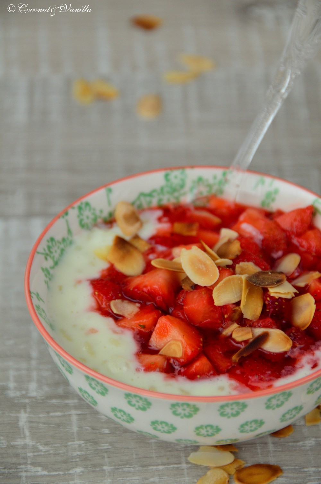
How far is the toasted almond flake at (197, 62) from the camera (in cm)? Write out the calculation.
Opposite edges: (180, 59), (214, 66)
Actual size ≈ 2.2 cm
Size in pixels = √((214 − 180)² + (66 − 59)²) = 35 px
Focal length ≈ 1310 px
Distance from the camera = focal length × actual size ÷ size in pixels = 1310 × 2.2 ÷ 35 = 82.3 cm
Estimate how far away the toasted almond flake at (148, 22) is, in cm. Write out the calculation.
Opposite edges: (130, 21), (161, 21)
Actual size ≈ 2.2 cm
Size in pixels = 161 − 130 = 31 px
Distance from the camera = focal length × actual size ÷ size in pixels = 1310 × 2.2 ÷ 31 = 93.0 cm
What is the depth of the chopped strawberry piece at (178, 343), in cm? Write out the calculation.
Opposite edges: (154, 327), (199, 353)
Actual size ≈ 2.2 cm
Size in pixels = √((199 − 154)² + (353 − 327)²) = 52 px
Distance from the camera = focal length × actual size ÷ size in pixels = 1310 × 2.2 ÷ 52 = 55.4 cm
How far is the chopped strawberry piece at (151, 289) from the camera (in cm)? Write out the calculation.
Opposite edges: (125, 280), (175, 298)
Actual size ≈ 2.3 cm
Size in pixels = √((175 − 125)² + (298 − 280)²) = 53 px
Distance from the camera = focal length × actual size ÷ size in pixels = 1310 × 2.3 ÷ 53 = 56.8 cm
